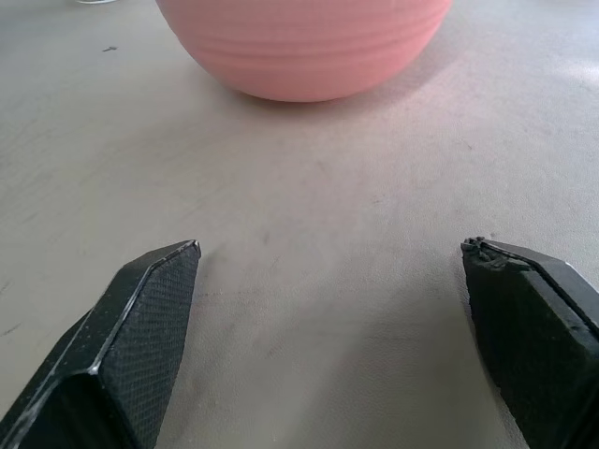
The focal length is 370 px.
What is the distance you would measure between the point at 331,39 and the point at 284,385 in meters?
0.101

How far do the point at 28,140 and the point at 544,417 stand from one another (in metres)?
0.204

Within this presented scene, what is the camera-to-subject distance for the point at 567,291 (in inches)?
2.54

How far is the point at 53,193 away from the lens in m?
0.139

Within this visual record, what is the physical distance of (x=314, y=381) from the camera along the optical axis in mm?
88

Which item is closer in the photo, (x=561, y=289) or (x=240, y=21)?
(x=561, y=289)

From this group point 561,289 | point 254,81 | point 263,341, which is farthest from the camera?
point 254,81

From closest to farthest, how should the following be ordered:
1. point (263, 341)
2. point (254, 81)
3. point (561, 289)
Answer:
point (561, 289) < point (263, 341) < point (254, 81)

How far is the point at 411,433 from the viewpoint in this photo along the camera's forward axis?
0.080 meters

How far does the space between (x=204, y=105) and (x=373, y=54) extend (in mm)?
79

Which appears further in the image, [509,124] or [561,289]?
[509,124]

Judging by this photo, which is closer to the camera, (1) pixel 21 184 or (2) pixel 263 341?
(2) pixel 263 341

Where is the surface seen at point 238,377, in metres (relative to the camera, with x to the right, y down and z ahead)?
(-0.014, 0.038, 0.090)

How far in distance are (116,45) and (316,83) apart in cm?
14.7

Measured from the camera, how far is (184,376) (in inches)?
3.56

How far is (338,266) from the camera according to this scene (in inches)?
4.22

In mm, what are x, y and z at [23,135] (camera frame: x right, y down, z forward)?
(-124, -40, 166)

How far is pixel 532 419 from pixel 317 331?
4.8 centimetres

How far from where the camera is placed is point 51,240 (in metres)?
0.124

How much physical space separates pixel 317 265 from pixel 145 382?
0.183 feet

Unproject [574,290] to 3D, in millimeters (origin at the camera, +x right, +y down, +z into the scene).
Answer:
(49, 12, 65)

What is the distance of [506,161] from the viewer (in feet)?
0.420

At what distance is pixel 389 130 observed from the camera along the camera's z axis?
14.4cm
